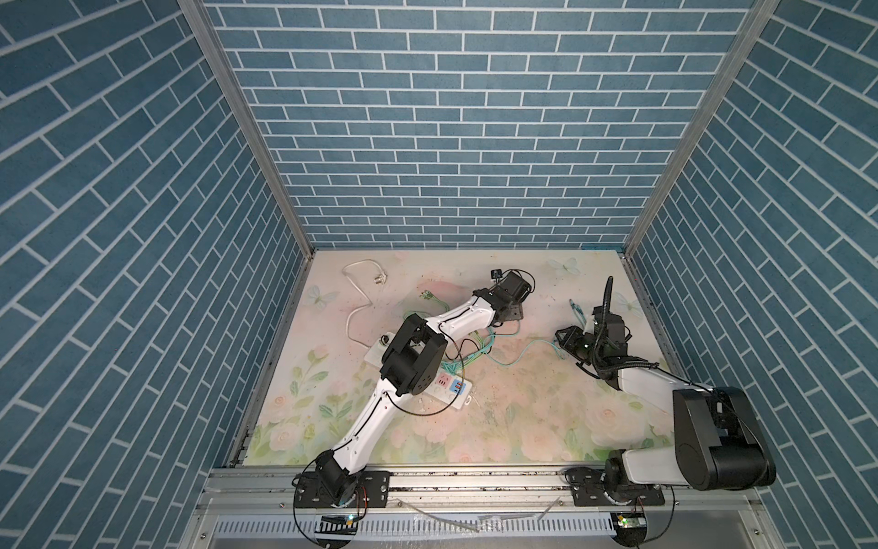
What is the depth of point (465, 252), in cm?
124.5
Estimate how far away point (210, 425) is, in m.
0.772
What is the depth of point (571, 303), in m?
1.090
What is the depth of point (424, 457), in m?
0.801
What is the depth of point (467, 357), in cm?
95.4
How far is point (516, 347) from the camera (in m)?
0.989
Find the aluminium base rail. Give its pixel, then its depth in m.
(525, 504), 0.744 m
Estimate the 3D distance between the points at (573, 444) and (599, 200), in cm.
75.0
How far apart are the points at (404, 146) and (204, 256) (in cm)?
57.6
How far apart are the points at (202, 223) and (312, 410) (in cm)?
51.7
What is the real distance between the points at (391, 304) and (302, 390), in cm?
35.2
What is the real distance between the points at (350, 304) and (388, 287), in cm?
13.4
